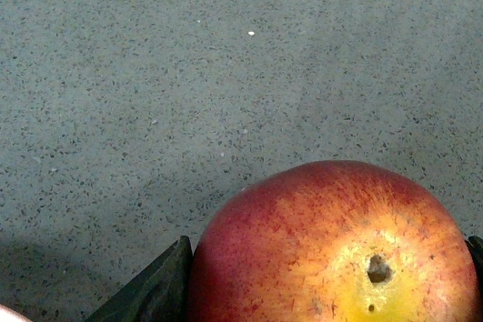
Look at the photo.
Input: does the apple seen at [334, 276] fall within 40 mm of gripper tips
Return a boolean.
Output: True
